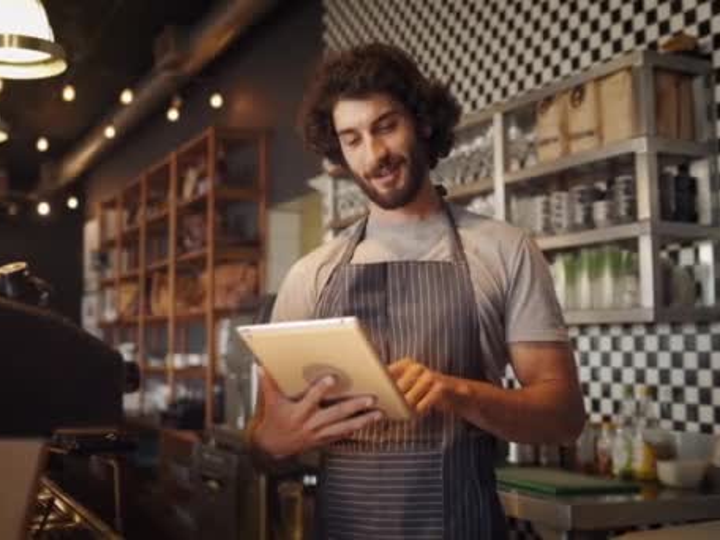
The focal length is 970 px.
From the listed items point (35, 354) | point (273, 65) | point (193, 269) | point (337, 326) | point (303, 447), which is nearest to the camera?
point (35, 354)

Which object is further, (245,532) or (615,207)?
(245,532)

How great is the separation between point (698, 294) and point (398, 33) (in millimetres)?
2385

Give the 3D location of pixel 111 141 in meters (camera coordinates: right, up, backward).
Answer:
(-2.55, 1.32, -9.87)

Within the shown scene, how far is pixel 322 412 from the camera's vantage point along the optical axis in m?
1.65

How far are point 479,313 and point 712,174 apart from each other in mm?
1463

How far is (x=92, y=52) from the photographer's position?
7.88m

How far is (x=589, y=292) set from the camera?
325 centimetres

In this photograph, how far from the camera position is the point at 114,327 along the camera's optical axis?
10349mm

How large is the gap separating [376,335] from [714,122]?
1630mm

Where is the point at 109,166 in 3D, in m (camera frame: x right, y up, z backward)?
(-2.97, 1.23, -11.42)

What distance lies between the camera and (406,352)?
1.93 m

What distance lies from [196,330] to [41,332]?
7221mm

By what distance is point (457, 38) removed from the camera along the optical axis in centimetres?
436

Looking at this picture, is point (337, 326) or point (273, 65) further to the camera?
point (273, 65)

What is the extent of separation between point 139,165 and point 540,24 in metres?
6.94

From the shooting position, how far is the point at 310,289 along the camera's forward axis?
2060 mm

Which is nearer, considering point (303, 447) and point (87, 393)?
point (87, 393)

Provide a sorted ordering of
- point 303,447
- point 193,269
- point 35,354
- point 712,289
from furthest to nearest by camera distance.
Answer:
point 193,269
point 712,289
point 303,447
point 35,354

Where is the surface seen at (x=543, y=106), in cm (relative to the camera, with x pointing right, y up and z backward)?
(64, 57, -342)

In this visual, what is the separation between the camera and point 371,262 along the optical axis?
2.02m

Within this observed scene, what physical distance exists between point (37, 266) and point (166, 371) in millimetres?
5604

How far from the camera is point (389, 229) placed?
80.5 inches
